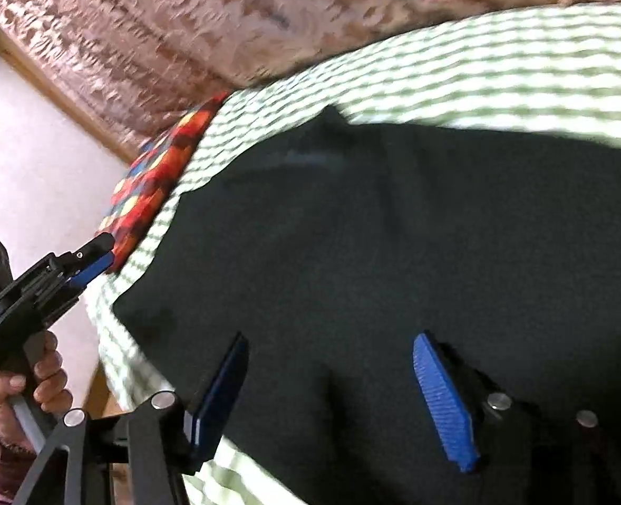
<question>At what distance from the camera does point (424, 10) appear? [mm] Just the number.</question>
<answer>320</answer>
<question>What's the z-distance of point (419, 222) from the camera? [mm] Just the number.</question>
<answer>167</answer>
<question>the camera and point (460, 36) less than 110 mm apart? (Y/N)</question>
<answer>N</answer>
<question>What's the range from the camera to point (444, 318)? [mm] Just the number.</question>
<answer>135</answer>
<question>Point (102, 170): more than 860 mm from the lens or not? (Y/N)</question>
<answer>Y</answer>
<question>What's the camera's distance to point (288, 89)? [mm] Just the number.</question>
<answer>486</answer>
<question>Roughly how far is point (102, 170) from point (444, 318) in the actual scene? [mm] Just the number.</question>
<answer>1957</answer>
<question>Depth of point (251, 32) from the viewer? [mm] Just the number.</question>
<answer>437</answer>
